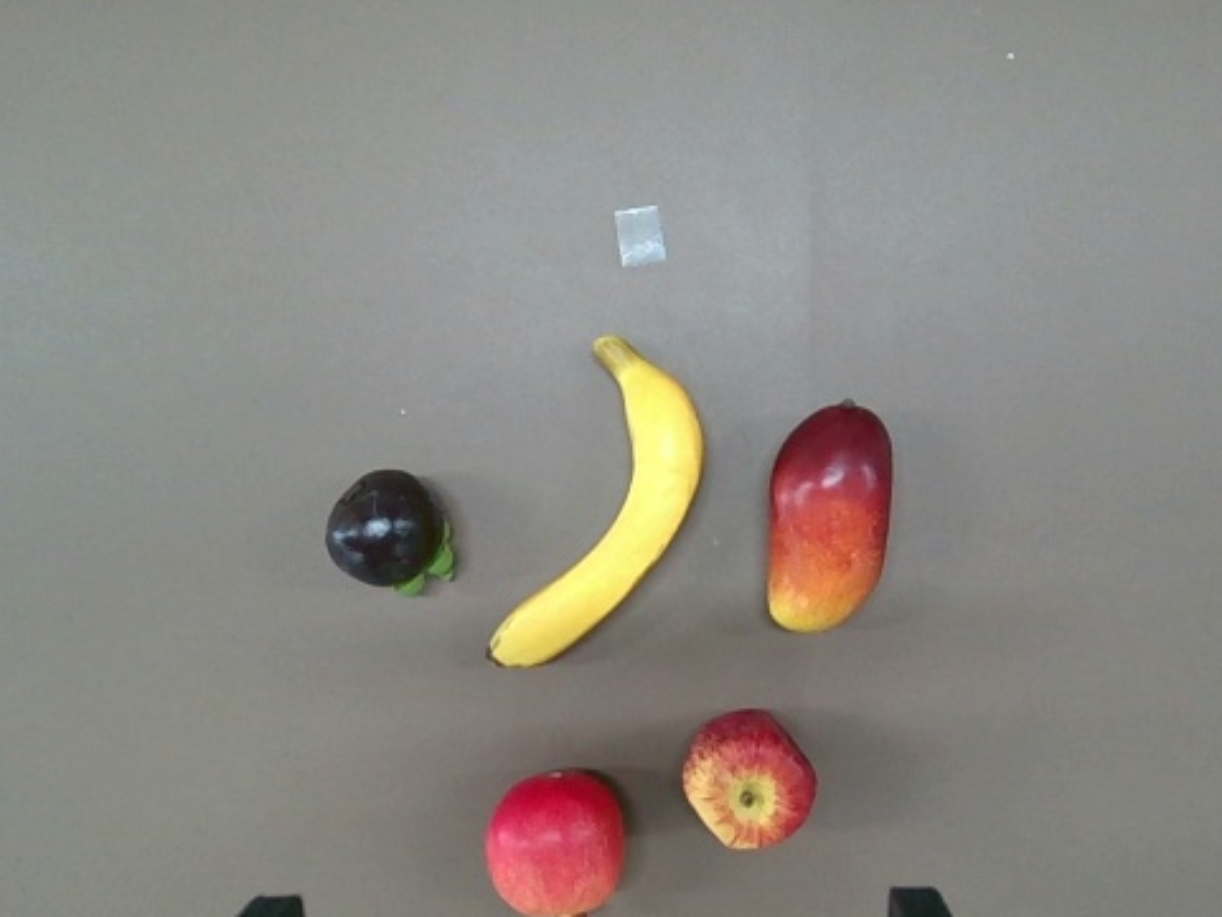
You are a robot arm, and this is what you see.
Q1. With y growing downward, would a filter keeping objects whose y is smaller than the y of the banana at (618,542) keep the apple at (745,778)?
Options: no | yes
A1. no

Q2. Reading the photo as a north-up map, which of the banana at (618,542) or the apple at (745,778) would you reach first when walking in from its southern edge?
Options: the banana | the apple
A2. the apple

